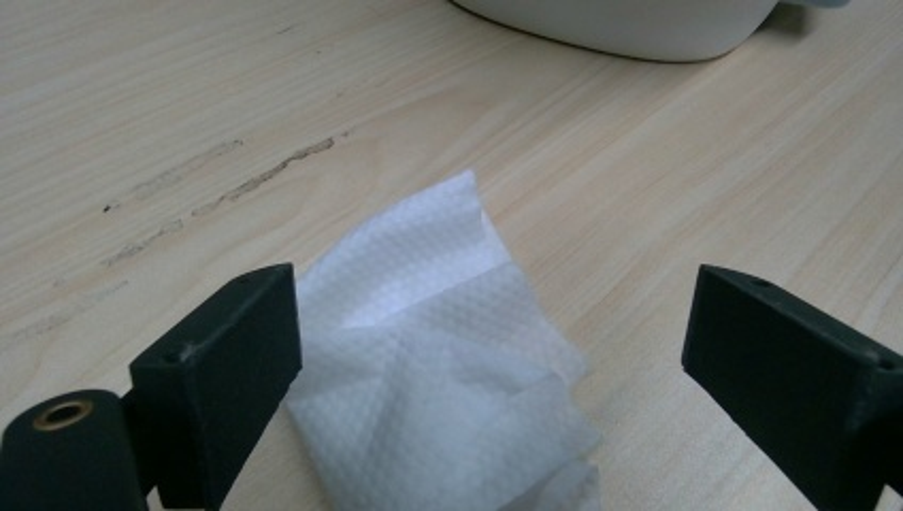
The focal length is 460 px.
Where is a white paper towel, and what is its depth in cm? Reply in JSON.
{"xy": [444, 426], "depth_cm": 12.7}
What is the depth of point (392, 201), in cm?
17.7
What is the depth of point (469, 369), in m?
0.14
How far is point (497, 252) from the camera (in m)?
0.16
